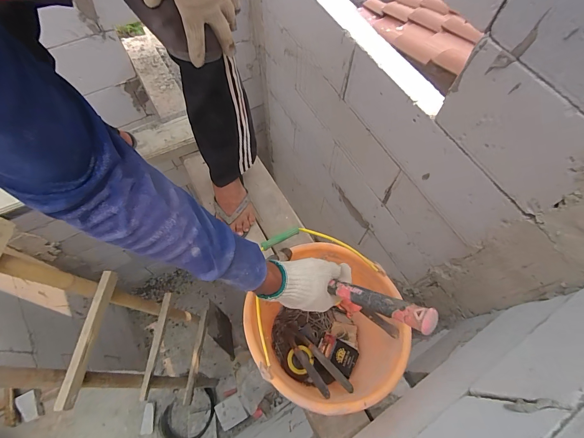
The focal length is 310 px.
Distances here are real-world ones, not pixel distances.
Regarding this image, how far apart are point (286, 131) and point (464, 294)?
3.395 ft

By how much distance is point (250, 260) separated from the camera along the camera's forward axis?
39.4 centimetres

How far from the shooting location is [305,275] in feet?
1.466

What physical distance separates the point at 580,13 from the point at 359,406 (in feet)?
2.094

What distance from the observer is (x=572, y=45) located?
0.430m

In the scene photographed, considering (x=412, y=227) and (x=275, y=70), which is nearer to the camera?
(x=412, y=227)

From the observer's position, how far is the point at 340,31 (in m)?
0.853

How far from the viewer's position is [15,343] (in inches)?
49.84

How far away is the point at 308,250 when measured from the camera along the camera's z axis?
2.208 ft

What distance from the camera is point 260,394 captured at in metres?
1.811

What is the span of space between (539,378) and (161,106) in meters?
1.254

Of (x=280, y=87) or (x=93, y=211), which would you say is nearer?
(x=93, y=211)

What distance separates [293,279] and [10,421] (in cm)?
261.5

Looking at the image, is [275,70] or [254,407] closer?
[275,70]

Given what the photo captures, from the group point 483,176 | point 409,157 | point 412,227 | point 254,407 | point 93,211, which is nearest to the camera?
point 93,211

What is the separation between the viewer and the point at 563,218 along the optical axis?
1.762ft

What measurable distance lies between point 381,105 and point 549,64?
40.7 centimetres

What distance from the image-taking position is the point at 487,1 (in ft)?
1.616

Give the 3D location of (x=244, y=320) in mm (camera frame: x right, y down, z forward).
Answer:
(-86, 183, 567)

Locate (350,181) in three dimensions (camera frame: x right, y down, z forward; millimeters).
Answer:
(219, -141, 1166)

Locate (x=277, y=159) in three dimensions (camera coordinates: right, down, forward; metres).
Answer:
(-0.076, -0.316, 1.662)

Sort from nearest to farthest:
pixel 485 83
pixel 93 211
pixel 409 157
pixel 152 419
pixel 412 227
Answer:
pixel 93 211 < pixel 485 83 < pixel 409 157 < pixel 412 227 < pixel 152 419

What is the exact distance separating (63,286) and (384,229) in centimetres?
119.0
